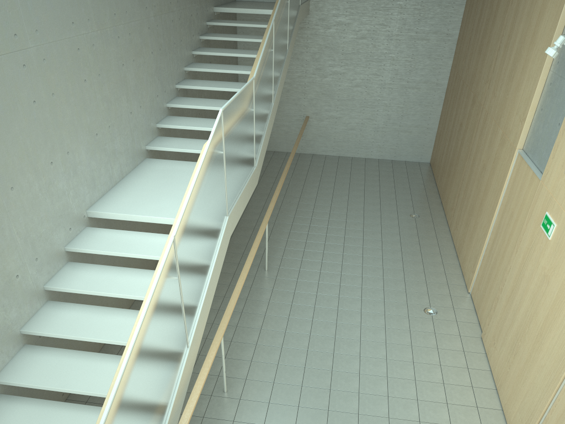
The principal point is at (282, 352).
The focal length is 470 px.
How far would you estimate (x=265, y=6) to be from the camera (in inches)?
352

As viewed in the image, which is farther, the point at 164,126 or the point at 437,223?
the point at 437,223

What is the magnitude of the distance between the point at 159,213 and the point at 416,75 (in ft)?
26.9

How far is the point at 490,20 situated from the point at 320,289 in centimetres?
512

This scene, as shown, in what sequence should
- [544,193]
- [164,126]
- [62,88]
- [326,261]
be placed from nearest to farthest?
[62,88] → [544,193] → [164,126] → [326,261]

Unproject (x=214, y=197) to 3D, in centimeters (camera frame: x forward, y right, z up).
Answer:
(432, -62, 143)

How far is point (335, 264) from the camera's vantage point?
24.5 ft

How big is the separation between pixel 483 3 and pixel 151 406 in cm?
897

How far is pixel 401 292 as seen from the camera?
22.6 ft

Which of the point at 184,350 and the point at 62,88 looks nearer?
the point at 184,350

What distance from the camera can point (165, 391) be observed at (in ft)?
11.7

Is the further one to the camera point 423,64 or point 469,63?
point 423,64

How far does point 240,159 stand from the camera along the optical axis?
17.0 ft

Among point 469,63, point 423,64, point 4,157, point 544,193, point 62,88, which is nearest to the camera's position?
point 4,157

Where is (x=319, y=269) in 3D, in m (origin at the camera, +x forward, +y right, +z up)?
(7.33, 0.57, 1.29)

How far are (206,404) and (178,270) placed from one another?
193 centimetres

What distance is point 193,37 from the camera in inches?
302

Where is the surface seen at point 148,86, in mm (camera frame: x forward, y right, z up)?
(6185, -1773, 3508)

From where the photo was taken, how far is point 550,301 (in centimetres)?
428

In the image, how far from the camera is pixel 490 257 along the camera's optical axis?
6185 millimetres

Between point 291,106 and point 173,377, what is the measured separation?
9.52 metres

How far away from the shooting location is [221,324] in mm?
4741

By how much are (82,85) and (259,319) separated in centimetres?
321
